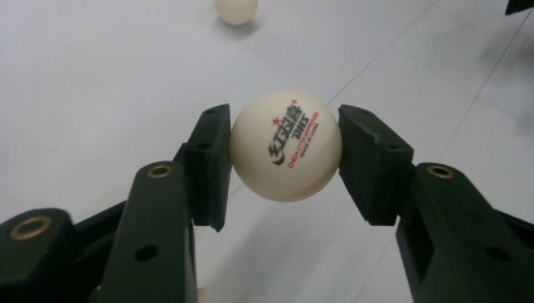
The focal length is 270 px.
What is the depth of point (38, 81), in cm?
20.2
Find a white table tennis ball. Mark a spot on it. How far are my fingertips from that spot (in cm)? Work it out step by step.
Where the fingertips would meet: at (278, 139), depth ≈ 10.8 cm
White table tennis ball: at (242, 13), depth ≈ 23.9 cm
Ahead = object depth − fingertip depth = 23.9 − 10.8 = 13.1 cm
Right of the fingertips ≈ -2.6 cm
Down from the fingertips ≈ -11.7 cm
Distance = √(ahead² + right² + down²) = √(13.1² + (-2.6)² + (-11.7)²) = 17.8 cm
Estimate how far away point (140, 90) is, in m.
0.207
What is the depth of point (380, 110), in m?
0.225
